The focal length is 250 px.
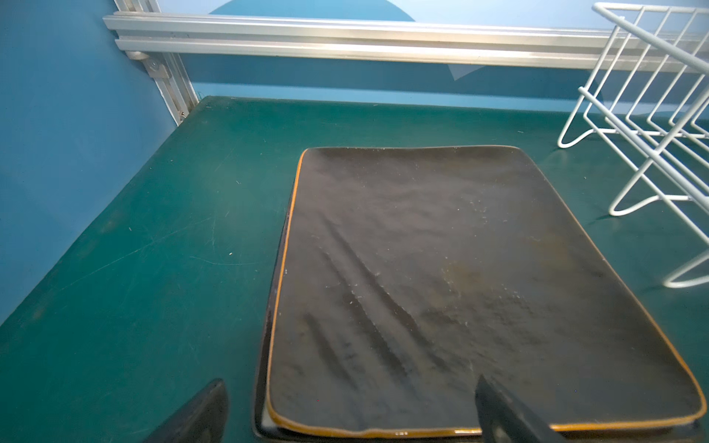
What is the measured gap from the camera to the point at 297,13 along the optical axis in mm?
309

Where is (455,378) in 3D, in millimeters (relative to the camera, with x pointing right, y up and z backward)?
(49, -58, -115)

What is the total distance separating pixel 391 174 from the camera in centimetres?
20.3

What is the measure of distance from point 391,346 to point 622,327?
12.5 centimetres

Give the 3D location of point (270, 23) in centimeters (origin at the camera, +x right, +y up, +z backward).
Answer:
(-9.2, 24.0, -28.7)

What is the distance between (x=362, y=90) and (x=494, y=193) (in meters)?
0.250

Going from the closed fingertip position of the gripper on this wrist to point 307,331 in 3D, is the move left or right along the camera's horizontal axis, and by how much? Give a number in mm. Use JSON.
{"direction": "left", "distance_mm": 21}

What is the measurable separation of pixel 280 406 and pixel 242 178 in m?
0.215

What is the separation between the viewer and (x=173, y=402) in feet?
0.465

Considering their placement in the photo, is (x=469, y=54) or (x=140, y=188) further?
(x=469, y=54)

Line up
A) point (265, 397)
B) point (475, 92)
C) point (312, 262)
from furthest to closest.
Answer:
1. point (475, 92)
2. point (312, 262)
3. point (265, 397)

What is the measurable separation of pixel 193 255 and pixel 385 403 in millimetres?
179

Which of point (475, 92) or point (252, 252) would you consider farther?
point (475, 92)

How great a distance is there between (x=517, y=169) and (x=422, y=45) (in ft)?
0.609

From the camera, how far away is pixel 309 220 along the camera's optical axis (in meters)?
0.169

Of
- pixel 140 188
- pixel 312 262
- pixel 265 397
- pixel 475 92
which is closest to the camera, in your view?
pixel 265 397

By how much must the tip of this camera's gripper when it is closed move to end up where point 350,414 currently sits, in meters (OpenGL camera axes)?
(0.001, -0.017, -0.012)

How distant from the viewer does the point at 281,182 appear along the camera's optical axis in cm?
25.4

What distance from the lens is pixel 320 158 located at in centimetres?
20.9

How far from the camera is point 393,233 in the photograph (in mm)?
167

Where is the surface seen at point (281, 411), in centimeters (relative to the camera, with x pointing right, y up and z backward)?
(-2.9, -6.6, -10.5)

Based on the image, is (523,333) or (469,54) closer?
(523,333)

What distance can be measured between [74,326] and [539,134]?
0.488m

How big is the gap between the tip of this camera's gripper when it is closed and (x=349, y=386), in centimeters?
2.0

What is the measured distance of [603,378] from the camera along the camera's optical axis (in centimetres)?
11.7

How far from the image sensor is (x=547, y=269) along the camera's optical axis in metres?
0.153

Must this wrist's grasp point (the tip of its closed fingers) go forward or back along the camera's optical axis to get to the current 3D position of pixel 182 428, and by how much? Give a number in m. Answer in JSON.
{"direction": "back", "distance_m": 0.029}
